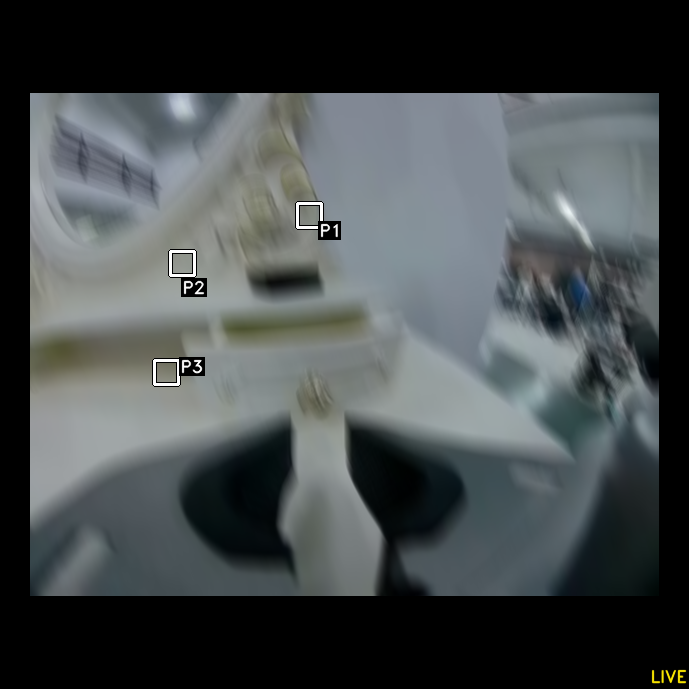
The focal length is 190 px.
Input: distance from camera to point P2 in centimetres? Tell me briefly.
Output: Looks like 19.7 cm.
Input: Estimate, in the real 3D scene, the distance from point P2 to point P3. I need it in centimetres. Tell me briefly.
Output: Roughly 15.3 cm.
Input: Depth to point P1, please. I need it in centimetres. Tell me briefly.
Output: Around 23.0 cm.
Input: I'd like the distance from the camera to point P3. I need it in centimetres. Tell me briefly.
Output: Approximately 18.6 cm.
